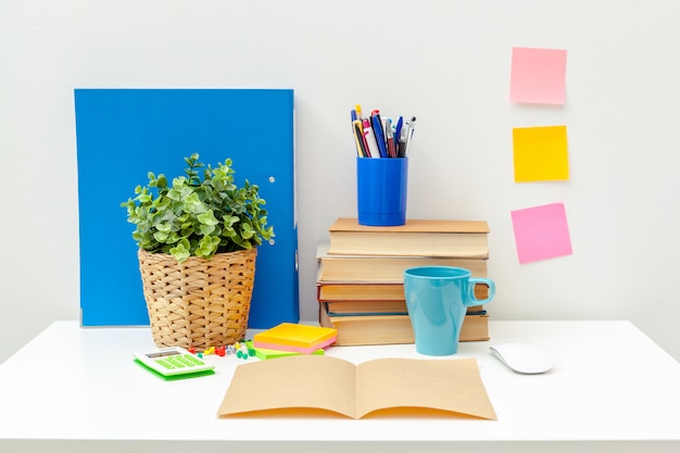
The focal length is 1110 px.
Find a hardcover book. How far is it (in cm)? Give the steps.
Pixel: (411, 239)
Endpoints: (330, 238), (487, 239)
Span in the image = sqrt((487 - 330)^2 + (239 - 238)^2) = 157 px
Actual span: about 20.3 cm
Distance from the camera = focal length * actual span / span in the image = 1110 * 20.3 / 157 = 143.5 cm
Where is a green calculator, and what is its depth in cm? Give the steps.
Pixel: (174, 363)
Endpoints: (135, 357), (214, 370)
Span in the image = sqrt((214 - 135)^2 + (370 - 357)^2) = 80 px
Actual span: about 9.5 cm
Distance from the camera = focal length * actual span / span in the image = 1110 * 9.5 / 80 = 131.8 cm
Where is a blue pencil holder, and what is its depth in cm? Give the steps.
Pixel: (381, 190)
Endpoints: (381, 225), (382, 159)
Span in the image = sqrt((382 - 381)^2 + (225 - 159)^2) = 66 px
Actual span: about 8.8 cm
Distance from the camera = focal length * actual span / span in the image = 1110 * 8.8 / 66 = 148.0 cm
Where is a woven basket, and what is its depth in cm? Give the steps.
Pixel: (198, 298)
Endpoints: (147, 301), (251, 293)
Span in the image = sqrt((251 - 147)^2 + (301 - 293)^2) = 104 px
Actual span: about 13.1 cm
Distance from the camera = focal length * actual span / span in the image = 1110 * 13.1 / 104 = 139.8 cm
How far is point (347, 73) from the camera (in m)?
1.533
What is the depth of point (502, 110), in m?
1.539
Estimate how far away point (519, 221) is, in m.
1.559
